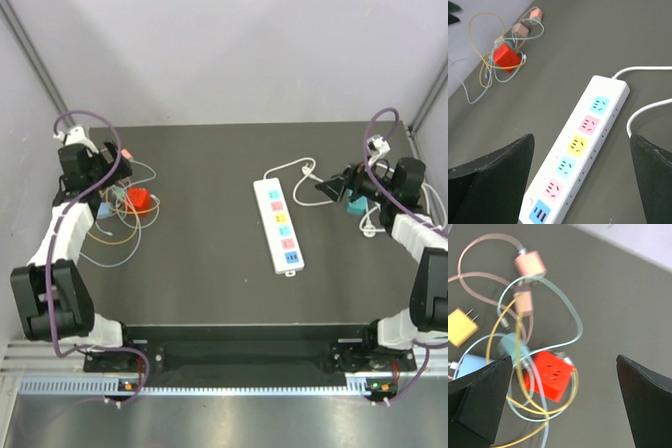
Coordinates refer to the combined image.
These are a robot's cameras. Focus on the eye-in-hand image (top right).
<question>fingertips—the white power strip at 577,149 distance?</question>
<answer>About 7 inches.</answer>
